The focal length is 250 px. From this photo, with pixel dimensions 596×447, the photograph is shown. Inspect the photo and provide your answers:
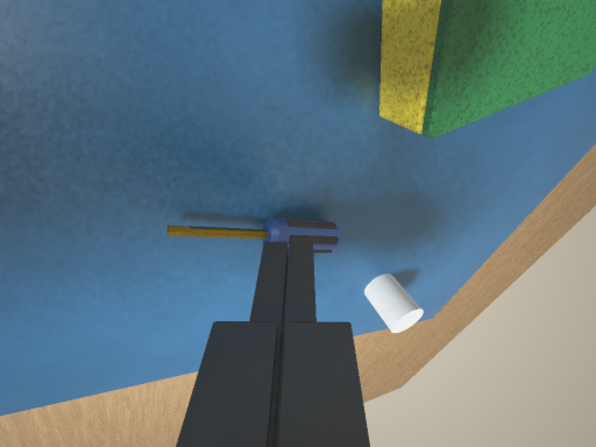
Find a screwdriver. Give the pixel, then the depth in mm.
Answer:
[274,232], 139 mm

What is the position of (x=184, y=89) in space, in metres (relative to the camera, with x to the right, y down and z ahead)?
(-0.045, -0.053, 0.099)

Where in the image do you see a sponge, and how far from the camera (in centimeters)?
[477,57], 9.6 centimeters

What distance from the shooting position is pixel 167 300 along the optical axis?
0.530 feet

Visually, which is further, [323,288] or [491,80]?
[323,288]

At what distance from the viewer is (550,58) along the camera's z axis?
0.361 ft

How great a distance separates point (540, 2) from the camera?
3.62 inches

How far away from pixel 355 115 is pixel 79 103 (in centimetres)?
11.9

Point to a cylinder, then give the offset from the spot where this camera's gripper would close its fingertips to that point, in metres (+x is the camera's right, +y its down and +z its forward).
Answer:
[392,303], offset (0.091, 0.056, 0.102)

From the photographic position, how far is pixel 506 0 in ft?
0.284

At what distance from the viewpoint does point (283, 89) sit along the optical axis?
0.369 feet

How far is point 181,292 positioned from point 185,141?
0.328 ft

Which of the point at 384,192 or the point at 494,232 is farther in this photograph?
the point at 494,232

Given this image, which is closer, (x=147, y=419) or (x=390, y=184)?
(x=390, y=184)

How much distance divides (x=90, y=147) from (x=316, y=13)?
0.105 metres

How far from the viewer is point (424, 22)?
0.092 m

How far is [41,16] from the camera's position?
0.246 ft

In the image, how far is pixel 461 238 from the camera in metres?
0.269

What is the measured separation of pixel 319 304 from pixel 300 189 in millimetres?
133

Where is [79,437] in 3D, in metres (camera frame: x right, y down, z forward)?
(-1.515, 1.483, 1.726)
